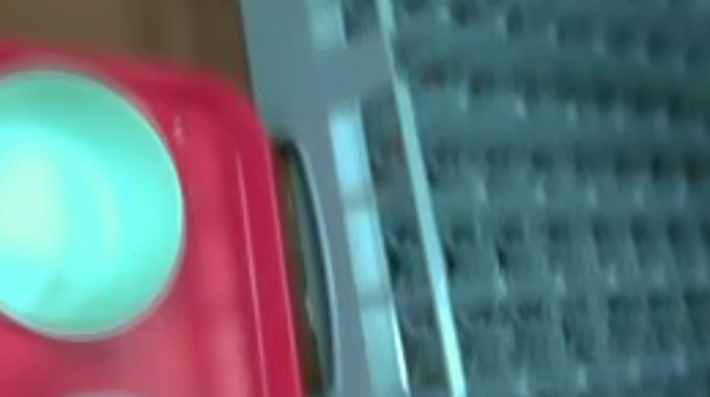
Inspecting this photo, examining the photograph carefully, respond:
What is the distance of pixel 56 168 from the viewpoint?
41.4 cm

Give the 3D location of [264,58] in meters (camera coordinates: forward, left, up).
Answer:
(0.531, 0.055, 0.084)

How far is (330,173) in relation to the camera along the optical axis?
0.491m

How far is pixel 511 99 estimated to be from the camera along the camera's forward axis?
62.1 centimetres

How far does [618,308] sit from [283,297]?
0.272m

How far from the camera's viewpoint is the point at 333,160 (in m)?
0.491

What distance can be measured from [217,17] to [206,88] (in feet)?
0.199

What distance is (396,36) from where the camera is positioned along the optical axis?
0.472 m

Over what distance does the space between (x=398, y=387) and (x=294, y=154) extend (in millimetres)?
139

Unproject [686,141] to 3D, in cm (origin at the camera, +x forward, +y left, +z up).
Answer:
(76.1, -24.9, 4.6)

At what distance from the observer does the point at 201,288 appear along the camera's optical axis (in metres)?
0.463

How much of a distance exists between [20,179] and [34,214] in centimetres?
1.8

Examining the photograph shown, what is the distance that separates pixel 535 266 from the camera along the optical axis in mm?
601

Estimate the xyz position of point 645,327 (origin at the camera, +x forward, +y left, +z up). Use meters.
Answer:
(0.669, -0.191, -0.086)

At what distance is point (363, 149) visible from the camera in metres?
0.483

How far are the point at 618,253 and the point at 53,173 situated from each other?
1.342 feet

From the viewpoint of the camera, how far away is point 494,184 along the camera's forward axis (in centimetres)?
59.1

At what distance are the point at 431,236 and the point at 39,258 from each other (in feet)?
0.615
